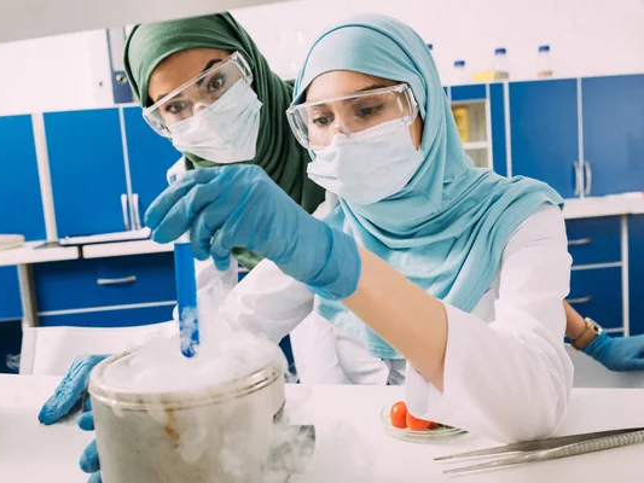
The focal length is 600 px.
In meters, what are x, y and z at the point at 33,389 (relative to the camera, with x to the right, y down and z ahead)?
(-0.50, 0.26, 1.03)

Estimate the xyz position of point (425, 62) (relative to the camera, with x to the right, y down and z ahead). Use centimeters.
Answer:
(22, -38, 128)

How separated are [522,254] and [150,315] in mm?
2412

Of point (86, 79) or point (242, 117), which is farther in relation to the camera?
point (86, 79)

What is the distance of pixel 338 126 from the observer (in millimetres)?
1234

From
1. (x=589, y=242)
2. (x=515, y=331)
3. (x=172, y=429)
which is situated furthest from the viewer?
(x=589, y=242)

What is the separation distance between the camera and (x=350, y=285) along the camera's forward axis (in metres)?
0.67

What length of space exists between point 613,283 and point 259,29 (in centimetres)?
250

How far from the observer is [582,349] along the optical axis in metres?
1.42

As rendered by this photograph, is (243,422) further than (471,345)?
No

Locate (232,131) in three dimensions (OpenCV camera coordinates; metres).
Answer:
(-0.24, -0.30, 1.61)

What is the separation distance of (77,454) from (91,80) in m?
3.29

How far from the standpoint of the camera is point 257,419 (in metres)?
0.52

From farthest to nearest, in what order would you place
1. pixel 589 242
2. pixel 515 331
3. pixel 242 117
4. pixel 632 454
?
pixel 589 242 → pixel 242 117 → pixel 515 331 → pixel 632 454

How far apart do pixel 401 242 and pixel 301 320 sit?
12.9 inches

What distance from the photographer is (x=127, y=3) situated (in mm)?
442

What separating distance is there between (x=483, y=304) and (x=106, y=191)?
8.05 feet

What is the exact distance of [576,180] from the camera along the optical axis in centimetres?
340

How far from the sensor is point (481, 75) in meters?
3.39

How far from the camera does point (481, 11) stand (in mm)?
3617

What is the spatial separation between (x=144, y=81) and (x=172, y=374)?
1172 mm

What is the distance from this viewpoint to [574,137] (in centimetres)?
336

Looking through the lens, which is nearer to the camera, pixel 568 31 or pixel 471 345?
pixel 471 345
